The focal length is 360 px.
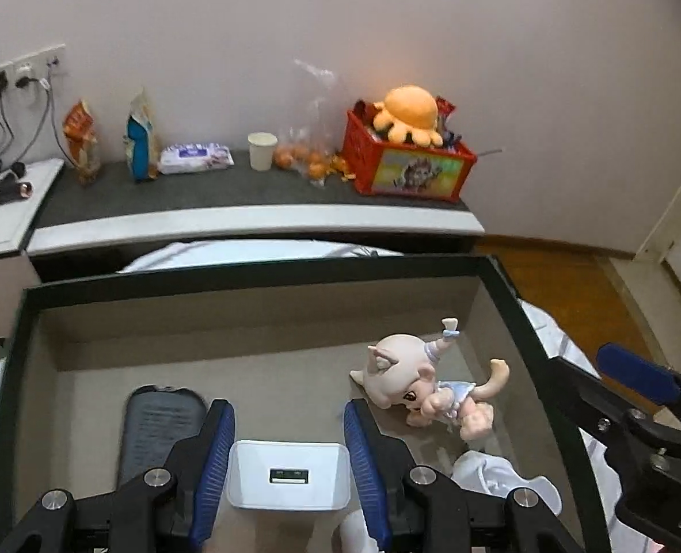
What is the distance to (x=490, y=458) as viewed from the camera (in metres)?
0.151

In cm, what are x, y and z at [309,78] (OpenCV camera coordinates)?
(-5.6, -47.7, 75.7)

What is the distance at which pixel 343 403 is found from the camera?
7.51 inches

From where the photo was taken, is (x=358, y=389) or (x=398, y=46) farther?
(x=398, y=46)

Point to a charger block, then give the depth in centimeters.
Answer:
[287,482], 9.7 centimeters

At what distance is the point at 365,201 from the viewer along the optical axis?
902 millimetres

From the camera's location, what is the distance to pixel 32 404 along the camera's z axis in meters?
0.118

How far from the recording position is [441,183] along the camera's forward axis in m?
0.955

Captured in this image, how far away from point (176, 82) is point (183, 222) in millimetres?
406

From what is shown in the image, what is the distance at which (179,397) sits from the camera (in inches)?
6.23

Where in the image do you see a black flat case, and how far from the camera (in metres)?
(156, 429), 0.143 metres

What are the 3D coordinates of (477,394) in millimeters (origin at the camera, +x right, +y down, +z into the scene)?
(74, 59, 171)

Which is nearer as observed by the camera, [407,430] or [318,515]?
[318,515]

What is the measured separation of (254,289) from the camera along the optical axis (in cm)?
18.3

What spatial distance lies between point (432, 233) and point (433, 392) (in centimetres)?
79.3

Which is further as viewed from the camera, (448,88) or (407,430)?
(448,88)

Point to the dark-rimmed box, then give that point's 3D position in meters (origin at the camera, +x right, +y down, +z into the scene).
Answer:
[12, 354], at (-0.152, 0.032, 0.110)

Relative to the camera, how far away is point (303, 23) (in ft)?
2.419

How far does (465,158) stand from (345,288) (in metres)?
0.848

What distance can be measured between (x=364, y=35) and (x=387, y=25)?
0.074 meters
